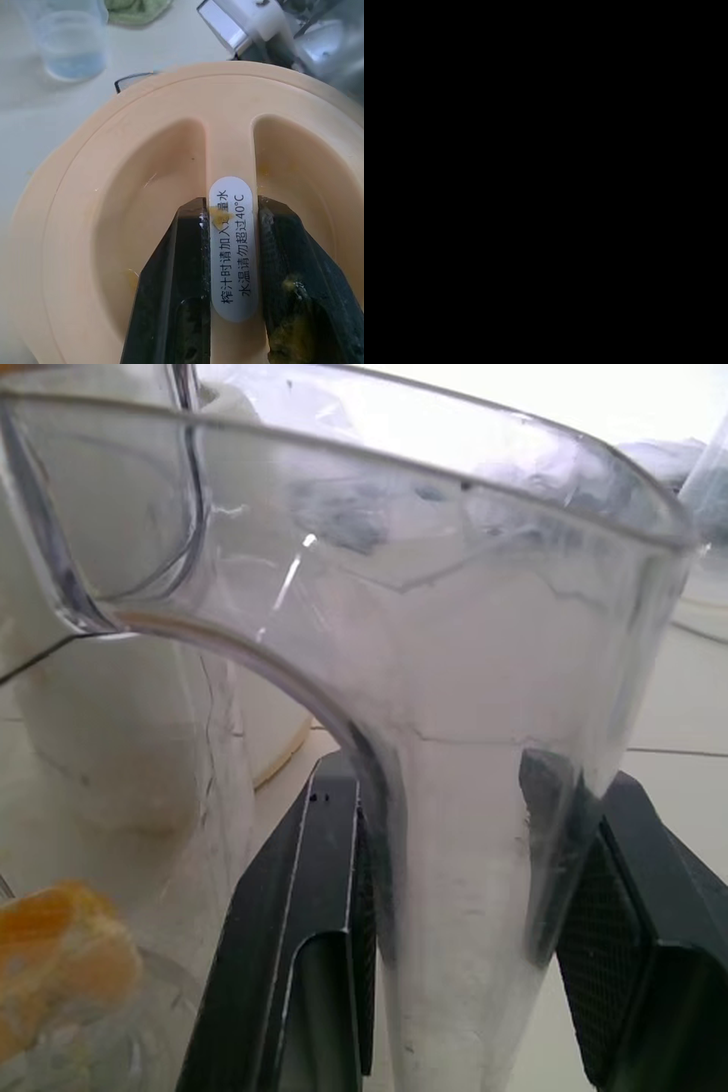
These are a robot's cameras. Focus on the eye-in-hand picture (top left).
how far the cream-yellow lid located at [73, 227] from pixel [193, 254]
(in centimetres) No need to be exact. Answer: ~4 centimetres
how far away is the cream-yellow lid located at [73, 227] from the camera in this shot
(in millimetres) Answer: Its depth is about 94 millimetres.
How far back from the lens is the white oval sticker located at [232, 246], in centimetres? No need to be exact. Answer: Approximately 8 centimetres.
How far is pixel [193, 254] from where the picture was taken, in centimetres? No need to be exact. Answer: Maybe 7 centimetres.
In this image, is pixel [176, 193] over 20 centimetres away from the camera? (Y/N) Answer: N
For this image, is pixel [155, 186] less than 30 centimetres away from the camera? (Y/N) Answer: Y
